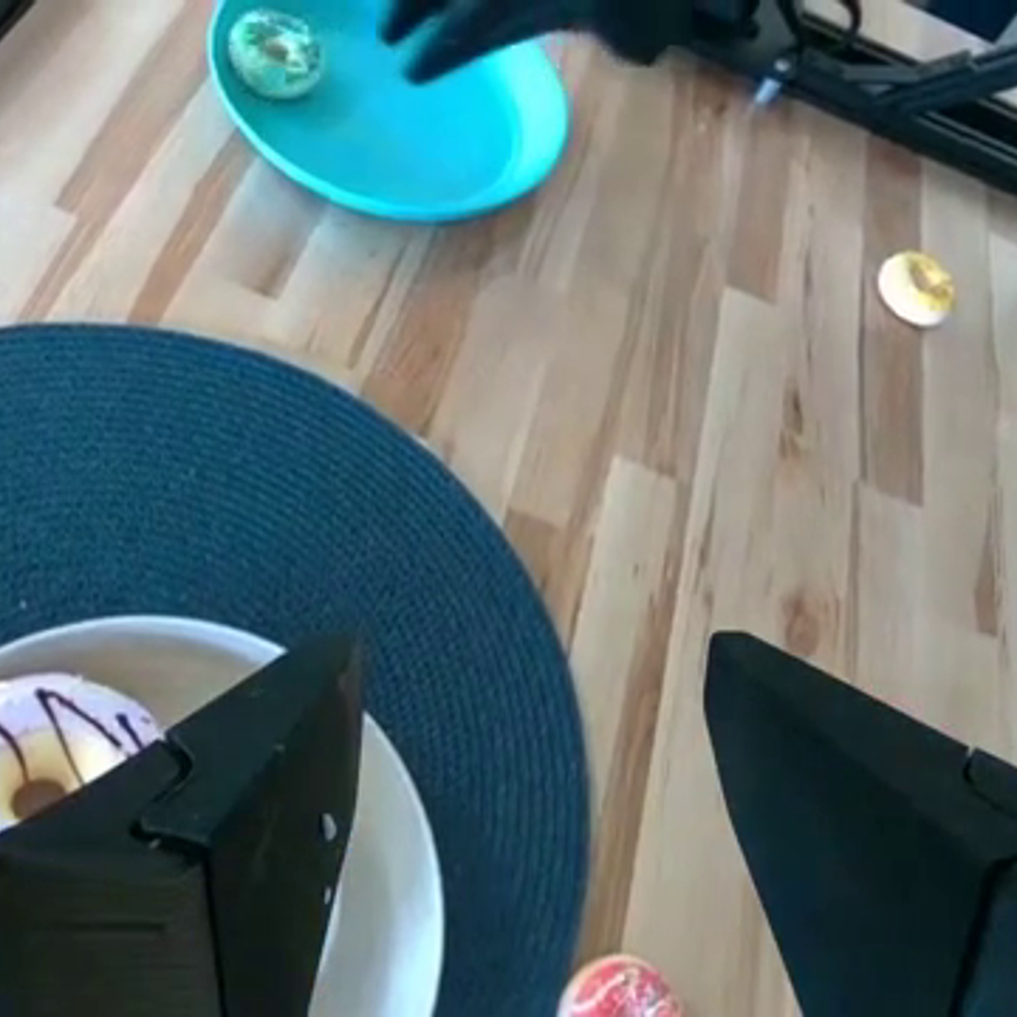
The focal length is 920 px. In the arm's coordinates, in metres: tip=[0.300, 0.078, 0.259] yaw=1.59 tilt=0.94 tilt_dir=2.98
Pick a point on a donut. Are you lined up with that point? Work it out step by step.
Donut: pixel (43, 730)
Spot straight below the gripper: (328, 955)
Offset right in the image ~ -0.103 m
Offset up in the image ~ 0.058 m
Image right, in the arm's axes = (cos(yaw), sin(yaw)) = (cos(1.59), sin(1.59)) = (-0.019, 1.000)
Image up, in the arm's axes = (-sin(yaw), cos(yaw)) = (-1.000, -0.019)
Move = offset right * image right + offset up * image up = -0.103 * (-0.019, 1.000) + 0.058 * (-1.000, -0.019) = (-0.056, -0.104) m
Target = tip + move = (0.300, 0.078) + (-0.056, -0.104) = (0.244, -0.026) m
Length of the move = sqrt((-0.056)**2 + (-0.104)**2) = 0.118 m
Lined up (within 0.02 m)? 0.118 >= 0.02, so no
